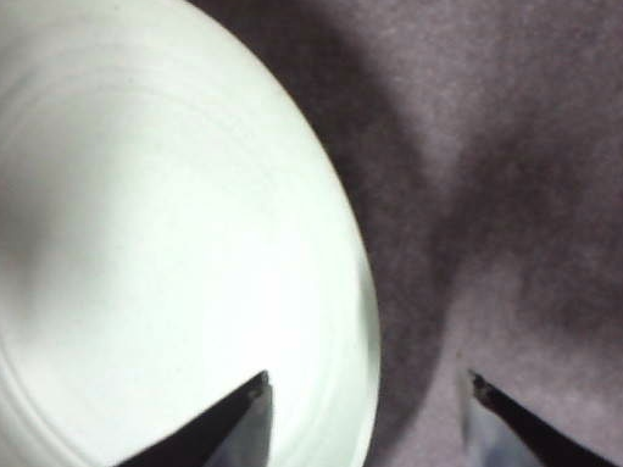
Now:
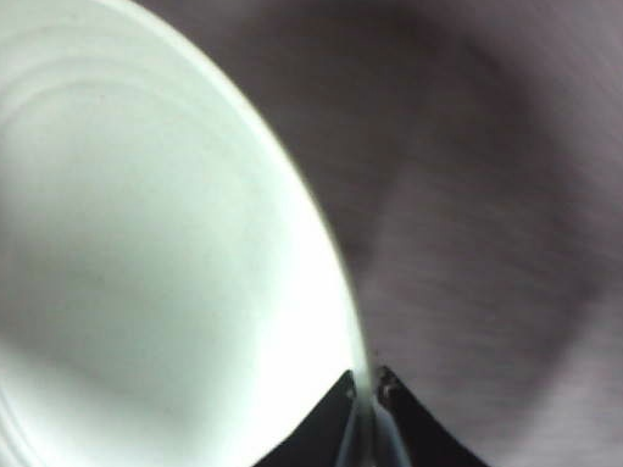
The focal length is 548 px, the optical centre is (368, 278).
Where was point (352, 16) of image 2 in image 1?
out of view
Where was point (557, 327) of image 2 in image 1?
[402, 274]
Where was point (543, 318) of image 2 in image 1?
[386, 266]
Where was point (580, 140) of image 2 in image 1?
[401, 52]
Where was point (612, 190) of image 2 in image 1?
[442, 110]
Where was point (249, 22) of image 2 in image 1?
out of view
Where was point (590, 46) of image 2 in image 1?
out of view
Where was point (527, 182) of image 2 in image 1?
[350, 109]
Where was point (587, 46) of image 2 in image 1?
out of view
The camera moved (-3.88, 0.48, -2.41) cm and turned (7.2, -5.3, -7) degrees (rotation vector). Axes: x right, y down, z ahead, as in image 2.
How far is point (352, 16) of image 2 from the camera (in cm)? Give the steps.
Same point in image 1: out of view, so can't triangulate
Depth by eye ≈ 20.4 cm
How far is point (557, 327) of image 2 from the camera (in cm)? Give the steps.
Same point in image 1: (402, 274)
Lens distortion: small
Corrected for the turn = (402, 274) rotated by (-7.2, 5.3, 7) degrees = (450, 351)
Disparity in x = 450 - 557 = -107 px
Pixels from centre = 450 - 368 = 82 px
Depth = (focal length × move right - pixels from centre × move ahead) / disparity = (548 × (-3.88) - 82 × (-2.41)) / (-107) = (-2126.24 - (-197.62)) / (-107) = -1928.62 / (-107) = 18.0 cm
